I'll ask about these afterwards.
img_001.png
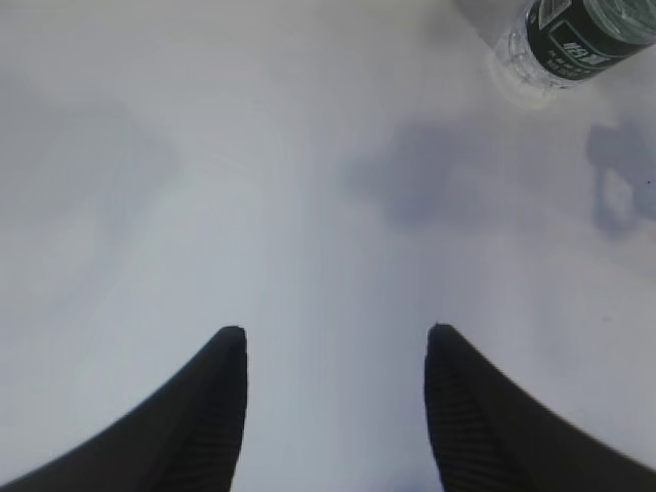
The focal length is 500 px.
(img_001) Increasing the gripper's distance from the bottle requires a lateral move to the left.
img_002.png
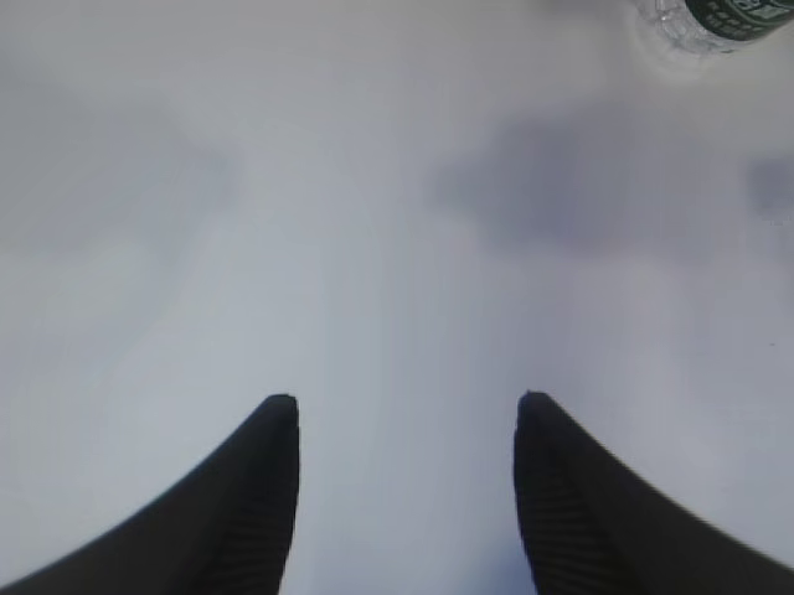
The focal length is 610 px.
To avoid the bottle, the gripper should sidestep left.
